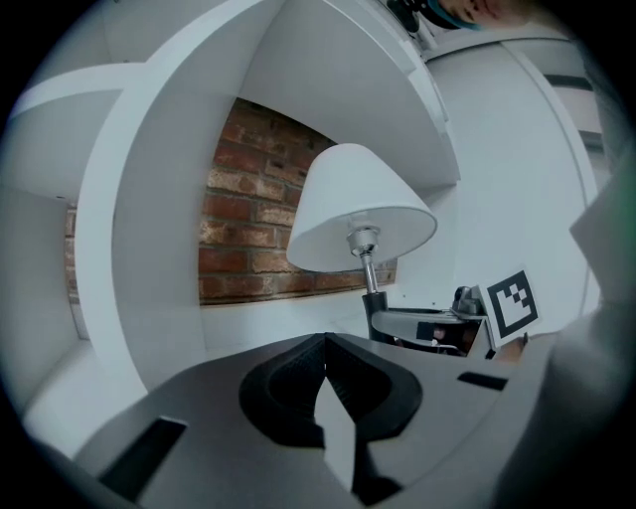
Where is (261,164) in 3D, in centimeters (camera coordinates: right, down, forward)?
(-13.7, -21.8, 31.2)

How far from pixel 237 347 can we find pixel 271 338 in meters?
0.073

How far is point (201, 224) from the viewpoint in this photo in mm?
257

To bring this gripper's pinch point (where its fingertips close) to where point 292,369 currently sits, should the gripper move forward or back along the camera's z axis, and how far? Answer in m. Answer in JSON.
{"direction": "back", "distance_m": 0.043}

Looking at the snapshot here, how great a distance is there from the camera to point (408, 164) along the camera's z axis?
15.66 inches

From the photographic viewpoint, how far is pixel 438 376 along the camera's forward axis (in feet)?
0.141

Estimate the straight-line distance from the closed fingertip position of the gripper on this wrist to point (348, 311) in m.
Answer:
0.347

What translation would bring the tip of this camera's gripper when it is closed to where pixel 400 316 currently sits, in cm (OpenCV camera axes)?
(8.3, 1.4, 3.9)

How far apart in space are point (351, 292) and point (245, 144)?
479 mm

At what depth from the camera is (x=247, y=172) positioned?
29.8 centimetres

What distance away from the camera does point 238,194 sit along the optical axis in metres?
0.294

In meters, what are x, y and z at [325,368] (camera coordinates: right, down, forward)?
(0.004, 0.084, 0.096)

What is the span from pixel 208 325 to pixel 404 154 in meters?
0.626

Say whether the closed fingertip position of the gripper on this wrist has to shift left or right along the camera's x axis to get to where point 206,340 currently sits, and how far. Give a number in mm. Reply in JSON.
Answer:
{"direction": "left", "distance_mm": 209}

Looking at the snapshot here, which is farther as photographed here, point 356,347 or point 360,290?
point 360,290

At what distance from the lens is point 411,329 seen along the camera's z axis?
13.7 centimetres

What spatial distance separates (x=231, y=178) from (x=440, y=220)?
2.259 feet

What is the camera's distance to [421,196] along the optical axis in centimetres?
53.3

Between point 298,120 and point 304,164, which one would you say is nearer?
point 298,120

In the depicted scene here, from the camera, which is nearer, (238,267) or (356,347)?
(356,347)

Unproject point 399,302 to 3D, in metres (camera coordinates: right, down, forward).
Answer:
(0.355, 0.207, 0.602)

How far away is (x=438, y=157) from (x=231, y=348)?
0.698 meters

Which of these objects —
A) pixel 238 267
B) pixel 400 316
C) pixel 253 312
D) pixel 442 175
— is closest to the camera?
pixel 400 316

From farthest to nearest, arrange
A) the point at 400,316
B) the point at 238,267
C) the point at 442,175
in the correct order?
the point at 442,175
the point at 238,267
the point at 400,316

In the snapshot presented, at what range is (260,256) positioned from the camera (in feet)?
1.115

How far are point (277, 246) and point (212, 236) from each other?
5.95 inches

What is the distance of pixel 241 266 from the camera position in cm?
31.6
